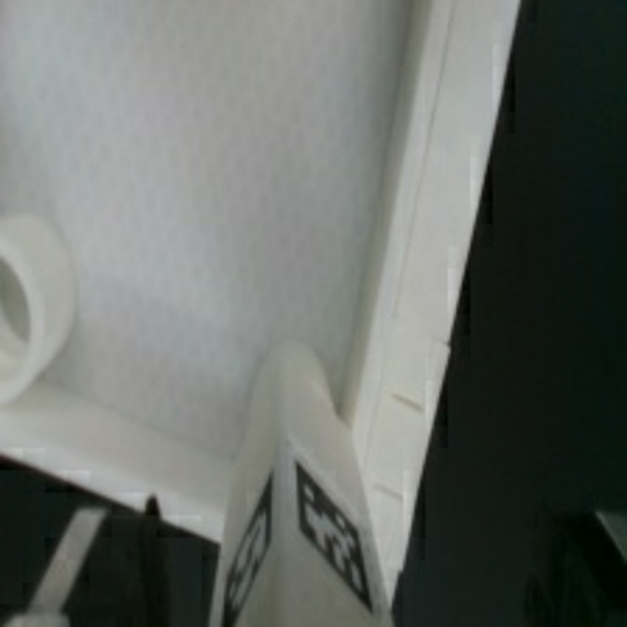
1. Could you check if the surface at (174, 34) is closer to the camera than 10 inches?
yes
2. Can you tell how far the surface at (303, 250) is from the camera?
As far as I can tell, the surface at (303, 250) is 6.8 inches from the camera.
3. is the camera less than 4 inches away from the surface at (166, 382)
no
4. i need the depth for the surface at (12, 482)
From the viewpoint of this photo, the surface at (12, 482) is 7.0 inches away.
